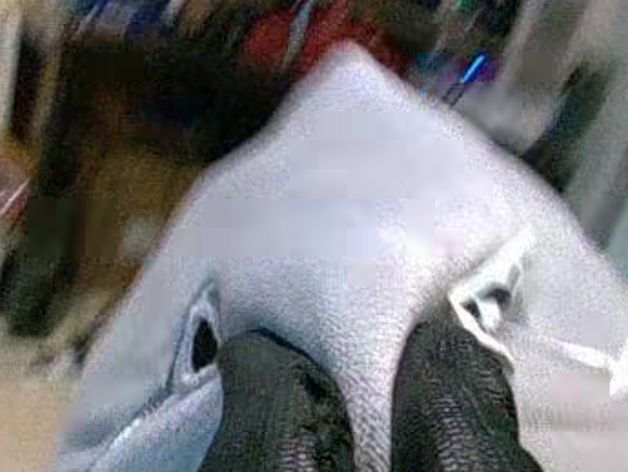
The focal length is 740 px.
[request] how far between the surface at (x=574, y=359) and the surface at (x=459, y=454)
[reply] 64 mm
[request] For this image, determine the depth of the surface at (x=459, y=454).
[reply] 65 mm
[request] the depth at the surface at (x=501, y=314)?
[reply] 122 mm
